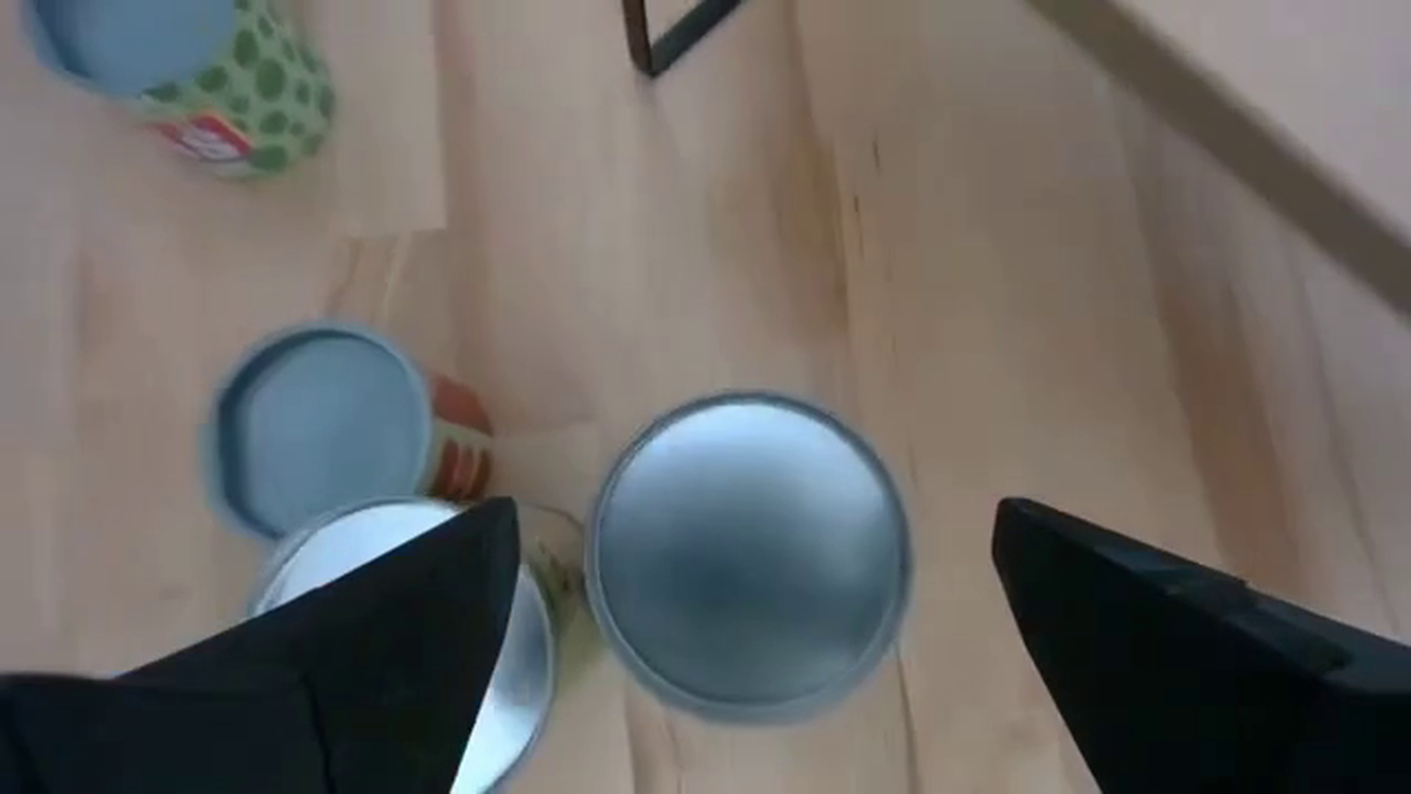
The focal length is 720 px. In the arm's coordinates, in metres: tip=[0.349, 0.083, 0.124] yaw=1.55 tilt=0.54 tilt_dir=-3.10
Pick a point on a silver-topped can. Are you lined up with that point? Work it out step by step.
Silver-topped can: pixel (750, 552)
Going straight down, the gripper lands at: (758, 524)
Gap right in the image: about -0.002 m
Gap up in the image: about -0.005 m
Image right, in the arm's axes = (cos(yaw), sin(yaw)) = (cos(1.55), sin(1.55)) = (0.021, 1.000)
Image up, in the arm's axes = (-sin(yaw), cos(yaw)) = (-1.000, 0.021)
Move = gap right * image right + gap up * image up = -0.002 * (0.021, 1.000) + (-0.005) * (-1.000, 0.021) = (0.005, -0.002) m
Goal = tip + move = (0.349, 0.083) + (0.005, -0.002) = (0.354, 0.081) m
Length of the move = sqrt(0.005^2 + (-0.002)^2) = 0.005 m
Lined up (within 0.02 m)? 0.005 < 0.02, so yes
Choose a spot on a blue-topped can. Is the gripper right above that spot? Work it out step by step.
Blue-topped can: pixel (320, 431)
Going straight down, the gripper lands at: (758, 524)
Gap right in the image: about -0.124 m
Gap up in the image: about 0.026 m
Image right, in the arm's axes = (cos(yaw), sin(yaw)) = (cos(1.55), sin(1.55)) = (0.021, 1.000)
Image up, in the arm's axes = (-sin(yaw), cos(yaw)) = (-1.000, 0.021)
Move = gap right * image right + gap up * image up = -0.124 * (0.021, 1.000) + 0.026 * (-1.000, 0.021) = (-0.029, -0.123) m
Goal = tip + move = (0.349, 0.083) + (-0.029, -0.123) = (0.320, -0.040) m
Length of the move = sqrt((-0.029)^2 + (-0.123)^2) = 0.126 m
Lined up (within 0.02 m)? 0.126 >= 0.02, so no
